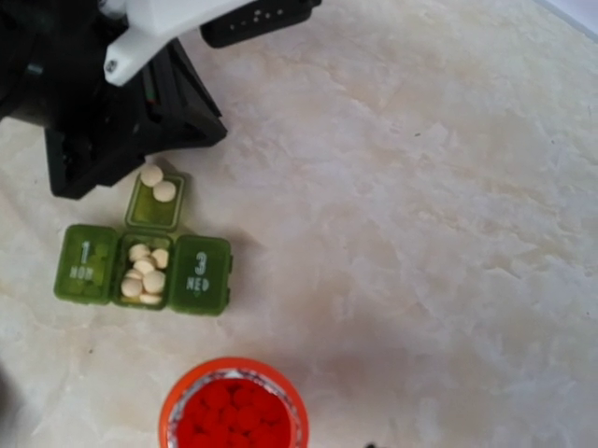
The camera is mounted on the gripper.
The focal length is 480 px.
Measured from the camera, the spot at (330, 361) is 25.4 cm away.
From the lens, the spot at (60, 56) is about 17.1 cm away.
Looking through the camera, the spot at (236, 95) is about 30.7 cm away.
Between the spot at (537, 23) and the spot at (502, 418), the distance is 33.2 cm.
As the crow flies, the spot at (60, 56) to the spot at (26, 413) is 18.0 cm.
